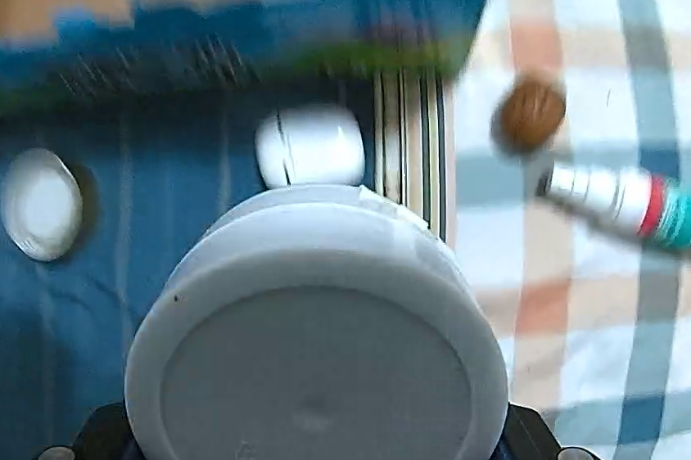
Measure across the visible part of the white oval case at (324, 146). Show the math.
Actual span ≈ 5.9 cm
Endpoints: (256, 149), (363, 145)
Apparent span = √((363 − 256)² + (149 − 145)²) = 107 px
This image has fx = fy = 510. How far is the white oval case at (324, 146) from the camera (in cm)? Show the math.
Depth = focal length × actual span / apparent span = 510 × 5.9 / 107 = 28.1 cm
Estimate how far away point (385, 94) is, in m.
0.274
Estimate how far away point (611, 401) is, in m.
0.246
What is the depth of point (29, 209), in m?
0.298
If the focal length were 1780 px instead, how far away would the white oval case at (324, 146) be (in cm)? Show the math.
Depth = focal length × actual span / apparent span = 1780 × 5.9 / 107 = 98.1 cm
